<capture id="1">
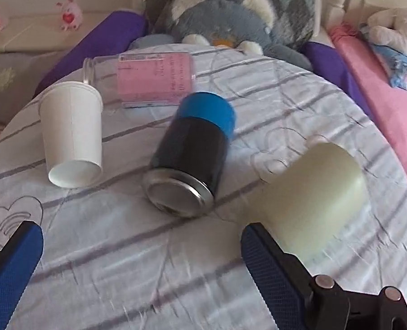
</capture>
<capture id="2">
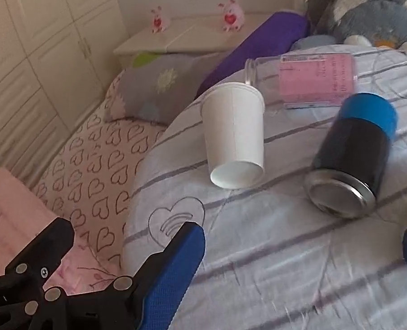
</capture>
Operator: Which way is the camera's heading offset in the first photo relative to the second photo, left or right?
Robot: Right.
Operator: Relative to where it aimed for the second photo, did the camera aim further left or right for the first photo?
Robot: Right.
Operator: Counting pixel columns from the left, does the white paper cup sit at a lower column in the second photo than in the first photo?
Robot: No.
